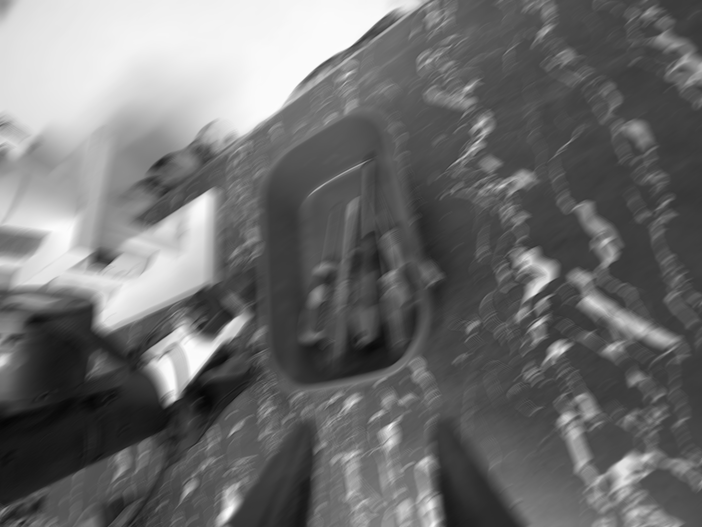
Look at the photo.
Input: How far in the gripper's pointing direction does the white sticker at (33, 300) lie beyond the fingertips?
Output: Approximately 0.114 m.
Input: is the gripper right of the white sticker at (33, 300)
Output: Yep.
